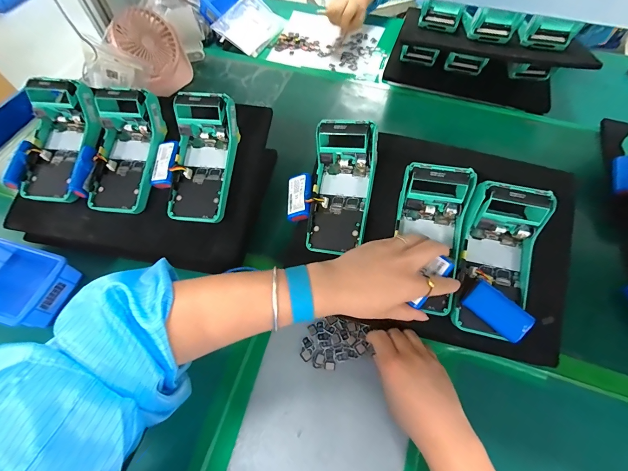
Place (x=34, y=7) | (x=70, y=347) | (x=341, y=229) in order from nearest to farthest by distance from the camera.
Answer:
1. (x=70, y=347)
2. (x=341, y=229)
3. (x=34, y=7)

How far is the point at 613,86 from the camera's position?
0.694 m

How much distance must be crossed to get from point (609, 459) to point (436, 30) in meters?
0.851

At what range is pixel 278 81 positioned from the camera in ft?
2.085

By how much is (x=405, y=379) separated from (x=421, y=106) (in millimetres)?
518

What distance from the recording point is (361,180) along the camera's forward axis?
40.6cm

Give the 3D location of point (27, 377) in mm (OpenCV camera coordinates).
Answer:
(-186, 92, 193)

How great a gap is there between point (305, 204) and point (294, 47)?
0.526 m

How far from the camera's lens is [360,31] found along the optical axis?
2.441 feet

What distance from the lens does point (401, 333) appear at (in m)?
0.356

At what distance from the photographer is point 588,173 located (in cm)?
50.9

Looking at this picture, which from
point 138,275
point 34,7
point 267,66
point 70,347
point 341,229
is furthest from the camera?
point 34,7

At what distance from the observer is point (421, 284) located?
29.5 cm

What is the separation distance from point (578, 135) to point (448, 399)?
55.5 cm

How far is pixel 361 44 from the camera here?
2.376 ft

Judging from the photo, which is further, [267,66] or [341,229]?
[267,66]

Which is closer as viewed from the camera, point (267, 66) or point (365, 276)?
point (365, 276)

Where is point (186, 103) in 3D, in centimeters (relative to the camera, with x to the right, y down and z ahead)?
(-16.9, -17.5, 39.3)

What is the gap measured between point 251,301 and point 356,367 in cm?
19.2

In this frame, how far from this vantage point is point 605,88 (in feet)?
2.304

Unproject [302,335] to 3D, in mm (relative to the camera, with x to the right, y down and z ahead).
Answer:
(-15, 134, 398)

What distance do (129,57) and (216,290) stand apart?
46.7 centimetres

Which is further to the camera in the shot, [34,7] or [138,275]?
[34,7]
